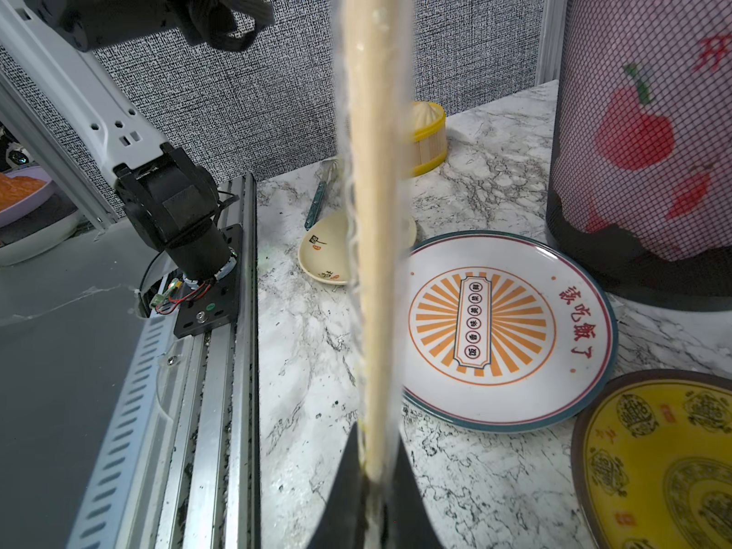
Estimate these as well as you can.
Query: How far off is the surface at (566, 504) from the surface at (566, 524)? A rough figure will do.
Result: 1 centimetre
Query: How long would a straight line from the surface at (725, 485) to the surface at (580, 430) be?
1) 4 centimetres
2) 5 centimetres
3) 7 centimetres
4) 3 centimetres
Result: 3) 7 centimetres
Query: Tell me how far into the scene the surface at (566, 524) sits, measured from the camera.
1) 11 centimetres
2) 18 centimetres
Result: 2) 18 centimetres
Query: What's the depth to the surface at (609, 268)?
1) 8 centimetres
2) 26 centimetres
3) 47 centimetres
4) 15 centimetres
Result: 2) 26 centimetres
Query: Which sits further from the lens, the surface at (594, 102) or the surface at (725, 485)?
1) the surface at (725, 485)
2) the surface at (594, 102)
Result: 2) the surface at (594, 102)
